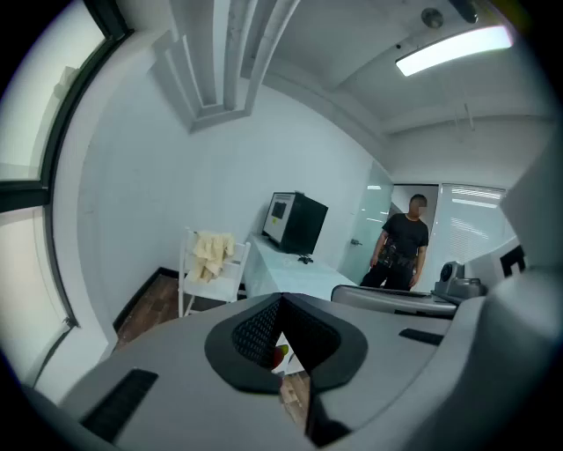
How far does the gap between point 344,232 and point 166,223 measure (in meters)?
2.26

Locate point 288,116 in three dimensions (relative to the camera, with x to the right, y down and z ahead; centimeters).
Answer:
(8.0, -133.2, 133.6)

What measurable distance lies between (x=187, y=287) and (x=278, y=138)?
1.63 metres

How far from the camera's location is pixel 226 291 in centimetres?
74.9

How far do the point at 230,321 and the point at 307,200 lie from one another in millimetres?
1033

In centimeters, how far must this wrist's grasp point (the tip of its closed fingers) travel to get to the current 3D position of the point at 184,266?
76.5

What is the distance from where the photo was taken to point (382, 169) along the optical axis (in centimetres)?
199.4

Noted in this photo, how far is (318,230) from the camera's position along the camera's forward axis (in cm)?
116.6

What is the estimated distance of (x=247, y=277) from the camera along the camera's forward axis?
1.00 m

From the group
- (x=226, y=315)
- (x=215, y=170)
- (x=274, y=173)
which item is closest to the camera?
(x=226, y=315)

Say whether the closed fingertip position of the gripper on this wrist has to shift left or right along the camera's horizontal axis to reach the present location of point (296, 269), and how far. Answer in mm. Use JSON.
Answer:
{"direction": "right", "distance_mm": 80}

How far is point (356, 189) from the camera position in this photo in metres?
1.85

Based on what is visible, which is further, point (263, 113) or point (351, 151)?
point (351, 151)

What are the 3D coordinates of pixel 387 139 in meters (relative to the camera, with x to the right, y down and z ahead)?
(2.143, -1.763, 1.971)

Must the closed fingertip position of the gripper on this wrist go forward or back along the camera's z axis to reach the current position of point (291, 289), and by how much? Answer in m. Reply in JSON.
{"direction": "forward", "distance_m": 0.438}

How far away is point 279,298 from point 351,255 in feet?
7.36

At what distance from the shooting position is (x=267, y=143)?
1.32 m

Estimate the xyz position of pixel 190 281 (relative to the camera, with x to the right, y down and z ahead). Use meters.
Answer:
(-0.550, 0.332, 0.679)

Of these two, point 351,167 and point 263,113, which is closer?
point 263,113

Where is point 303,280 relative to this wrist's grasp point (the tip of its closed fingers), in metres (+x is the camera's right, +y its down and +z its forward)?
(0.110, 0.231, 0.555)

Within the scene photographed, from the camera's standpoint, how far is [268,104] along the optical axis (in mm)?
1234

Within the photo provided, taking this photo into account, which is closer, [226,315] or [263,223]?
[226,315]

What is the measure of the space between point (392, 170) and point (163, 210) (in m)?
3.74

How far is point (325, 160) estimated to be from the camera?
1.59 metres

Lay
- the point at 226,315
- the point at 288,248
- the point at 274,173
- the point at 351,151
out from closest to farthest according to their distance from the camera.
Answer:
1. the point at 226,315
2. the point at 288,248
3. the point at 274,173
4. the point at 351,151

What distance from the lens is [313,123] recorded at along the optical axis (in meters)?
1.45

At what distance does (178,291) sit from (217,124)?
1.78 meters
